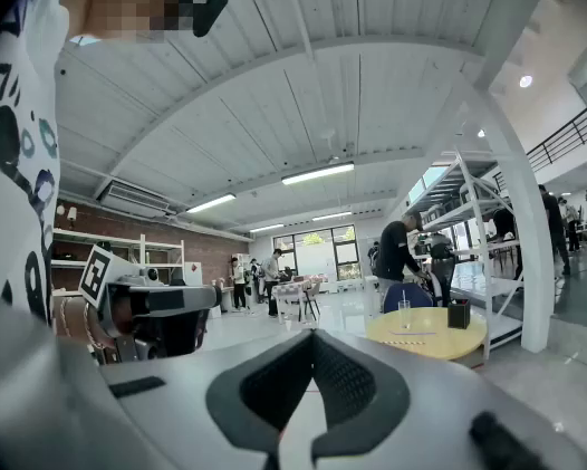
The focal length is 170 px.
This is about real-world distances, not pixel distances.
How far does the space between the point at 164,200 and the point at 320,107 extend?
12.345 feet

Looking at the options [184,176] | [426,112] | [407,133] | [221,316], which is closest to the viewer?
[426,112]

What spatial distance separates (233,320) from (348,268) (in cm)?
358.3

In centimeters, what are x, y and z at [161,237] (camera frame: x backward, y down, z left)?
(-395.8, 0.6, 352.0)

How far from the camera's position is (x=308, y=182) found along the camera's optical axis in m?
3.710

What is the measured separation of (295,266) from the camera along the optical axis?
5285mm

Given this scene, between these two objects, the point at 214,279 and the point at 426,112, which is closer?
the point at 426,112

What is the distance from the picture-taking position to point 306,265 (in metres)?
5.205

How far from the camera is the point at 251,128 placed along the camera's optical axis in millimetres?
2118

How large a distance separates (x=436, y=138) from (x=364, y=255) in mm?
3496

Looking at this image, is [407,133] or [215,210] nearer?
[407,133]

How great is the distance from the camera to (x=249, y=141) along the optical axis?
235.1cm

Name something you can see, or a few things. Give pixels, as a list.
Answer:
- thin straw (404, 301)

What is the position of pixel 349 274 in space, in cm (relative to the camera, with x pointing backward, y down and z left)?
(-488.6, 119.7, -172.3)

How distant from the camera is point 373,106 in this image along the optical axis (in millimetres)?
1758

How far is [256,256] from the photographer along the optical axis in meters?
5.623

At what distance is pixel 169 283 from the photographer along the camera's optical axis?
12.461 feet

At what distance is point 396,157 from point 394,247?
1998 mm
